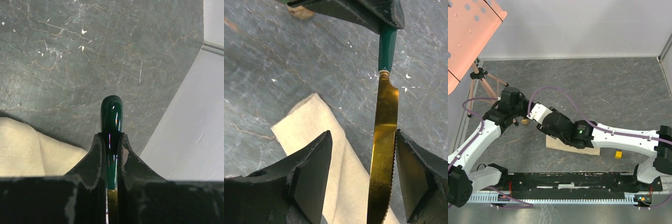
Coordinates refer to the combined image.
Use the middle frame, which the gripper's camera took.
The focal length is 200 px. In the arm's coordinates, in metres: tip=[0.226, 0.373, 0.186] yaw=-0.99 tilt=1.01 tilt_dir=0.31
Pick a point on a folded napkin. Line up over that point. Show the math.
Folded napkin: at (308, 121)
Going straight down, the gripper lands at: (363, 135)
Error right in the picture: about -0.021 m
Error up in the picture: about 0.013 m
Picture right, in the arm's axes = (cos(yaw), sin(yaw)) = (cos(-0.99), sin(-0.99)) = (0.549, -0.836)
Picture up, in the arm's axes = (-sin(yaw), cos(yaw)) = (0.836, 0.549)
Move = error right * picture right + error up * picture up = -0.021 * (0.549, -0.836) + 0.013 * (0.836, 0.549) = (-0.001, 0.025) m
New position = tip + move = (0.226, 0.373) + (-0.001, 0.025) = (0.225, 0.398) m
Length of the move = sqrt((-0.001)^2 + 0.025^2) = 0.025 m
Lined up before moving (within 0.02 m)? 0.025 >= 0.02, so no
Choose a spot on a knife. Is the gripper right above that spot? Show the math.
Knife: at (385, 131)
Going straight down, the gripper lands at: (363, 135)
Error right in the picture: about 0.008 m
Error up in the picture: about 0.003 m
Picture right, in the arm's axes = (cos(yaw), sin(yaw)) = (cos(-0.99), sin(-0.99)) = (0.549, -0.836)
Picture up, in the arm's axes = (-sin(yaw), cos(yaw)) = (0.836, 0.549)
Move = error right * picture right + error up * picture up = 0.008 * (0.549, -0.836) + 0.003 * (0.836, 0.549) = (0.007, -0.005) m
New position = tip + move = (0.226, 0.373) + (0.007, -0.005) = (0.233, 0.368) m
Length of the move = sqrt(0.007^2 + (-0.005)^2) = 0.009 m
Lined up (within 0.02 m)? 0.009 < 0.02, so yes
